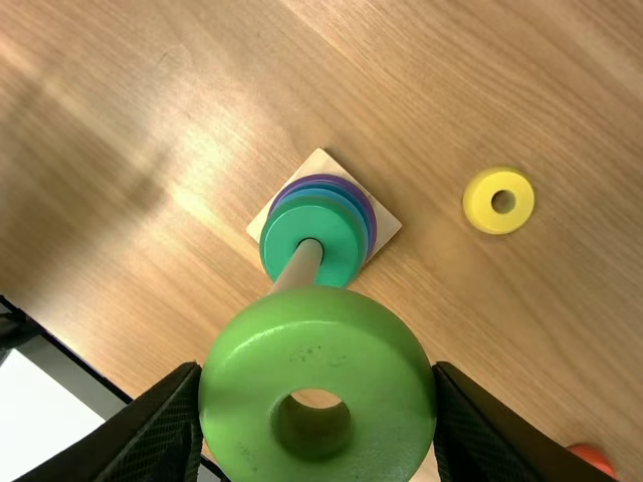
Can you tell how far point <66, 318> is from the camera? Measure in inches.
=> 13.6 in
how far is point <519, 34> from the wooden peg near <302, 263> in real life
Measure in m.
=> 0.234 m
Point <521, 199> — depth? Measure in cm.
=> 27.2 cm
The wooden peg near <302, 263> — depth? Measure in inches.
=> 6.8 in
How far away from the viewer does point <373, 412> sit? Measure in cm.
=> 7.9 cm
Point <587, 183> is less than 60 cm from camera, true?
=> yes
